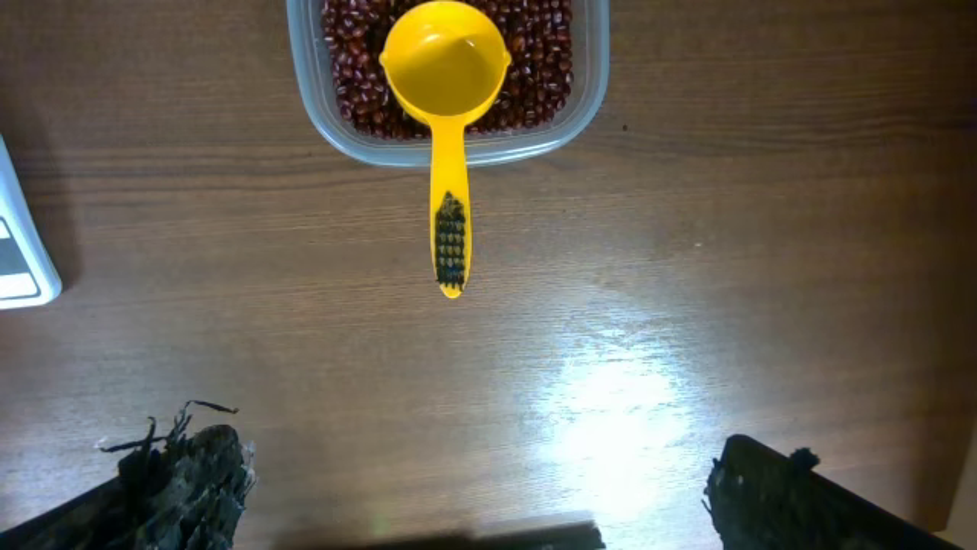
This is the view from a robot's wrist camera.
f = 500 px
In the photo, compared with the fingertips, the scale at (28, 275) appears higher.
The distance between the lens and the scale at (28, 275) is 31.4 centimeters.
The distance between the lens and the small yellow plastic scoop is 27.4 centimeters.
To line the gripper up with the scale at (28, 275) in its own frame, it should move 29.3 centimeters left and 6.0 centimeters down.
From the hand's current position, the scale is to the left.
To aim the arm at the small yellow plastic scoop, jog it 2.2 centimeters left and 6.6 centimeters up.
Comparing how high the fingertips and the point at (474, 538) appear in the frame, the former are higher.
